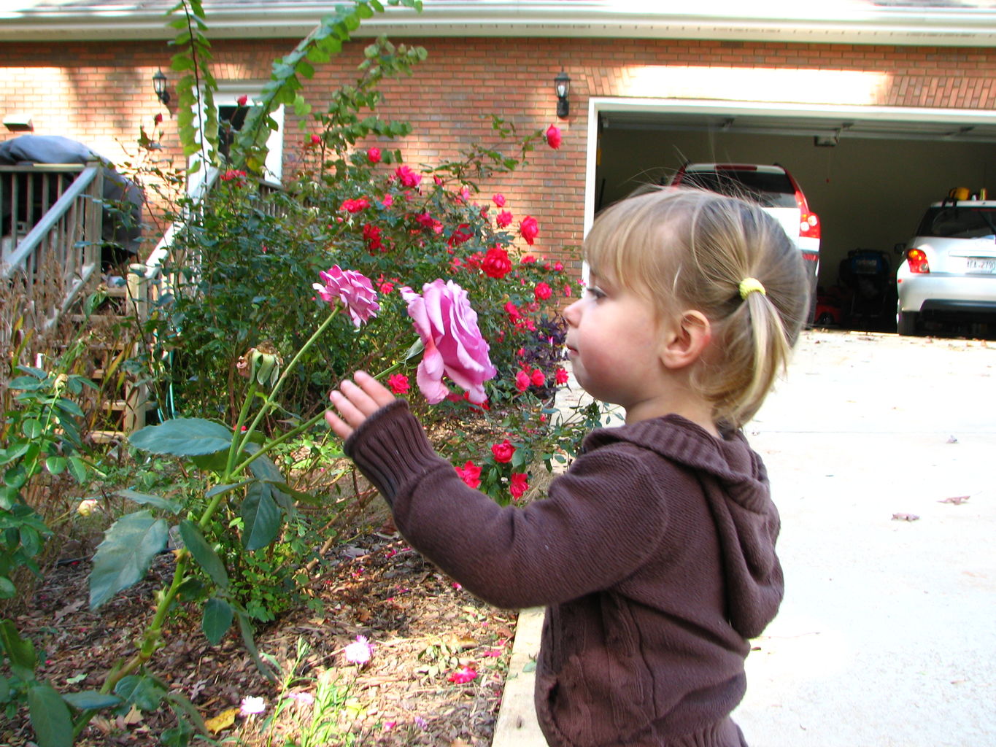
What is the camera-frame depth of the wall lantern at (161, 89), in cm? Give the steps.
Opposite edges: (158, 69), (165, 105)
True span across the line of sight ≈ 39.1 cm
Span in pixels = √((165 − 158)² + (105 − 69)²) = 37 px
Focal length ≈ 850 px
Distance = focal length × true span / span in pixels = 850 × 39.1 / 37 = 898.2 cm
